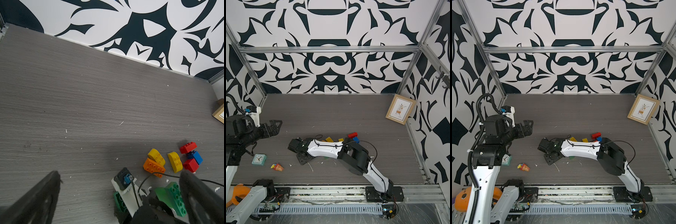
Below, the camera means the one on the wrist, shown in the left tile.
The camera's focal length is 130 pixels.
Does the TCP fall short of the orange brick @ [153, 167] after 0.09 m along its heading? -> Yes.
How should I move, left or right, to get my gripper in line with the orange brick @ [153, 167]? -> right
